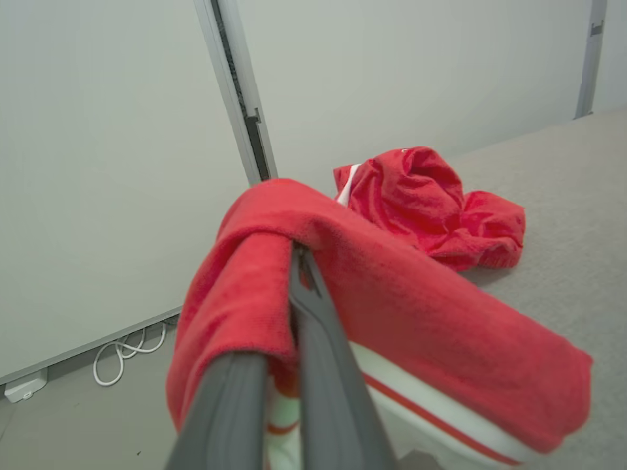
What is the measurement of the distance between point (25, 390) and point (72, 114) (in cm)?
71.4

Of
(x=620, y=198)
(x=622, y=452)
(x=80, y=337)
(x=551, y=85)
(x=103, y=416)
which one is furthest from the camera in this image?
(x=551, y=85)

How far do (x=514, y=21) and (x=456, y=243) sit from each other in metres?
0.909

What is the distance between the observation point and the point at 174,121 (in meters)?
0.641

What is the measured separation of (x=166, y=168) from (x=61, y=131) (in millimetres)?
204

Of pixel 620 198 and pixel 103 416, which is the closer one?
pixel 620 198

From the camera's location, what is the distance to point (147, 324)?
80.8 cm

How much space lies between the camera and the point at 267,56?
66.1 cm

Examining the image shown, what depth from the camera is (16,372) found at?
2.347 feet

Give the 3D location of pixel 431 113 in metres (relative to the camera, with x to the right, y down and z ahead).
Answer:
(0.314, -0.325, 0.878)

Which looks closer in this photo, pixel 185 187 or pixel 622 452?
pixel 622 452

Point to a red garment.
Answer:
[407, 314]

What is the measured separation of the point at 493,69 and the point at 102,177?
102.1 centimetres

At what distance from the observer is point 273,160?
764mm

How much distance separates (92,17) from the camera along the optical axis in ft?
1.693

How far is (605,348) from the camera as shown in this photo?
9.29 inches

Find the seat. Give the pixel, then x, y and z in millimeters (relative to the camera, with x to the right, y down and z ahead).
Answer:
(623, 216), at (326, -20, 347)

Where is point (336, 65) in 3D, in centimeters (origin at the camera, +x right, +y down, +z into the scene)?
(5.1, -38.4, 72.4)

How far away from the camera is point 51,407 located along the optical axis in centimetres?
70.3
